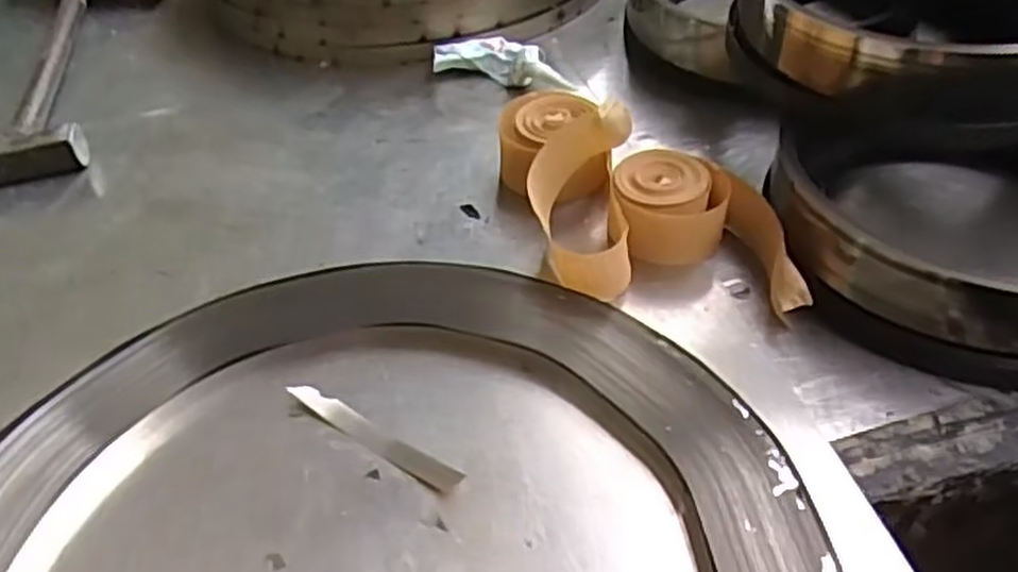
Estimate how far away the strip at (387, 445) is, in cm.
31.9
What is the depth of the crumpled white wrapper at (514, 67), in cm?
50.5
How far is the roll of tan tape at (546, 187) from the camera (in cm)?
38.8
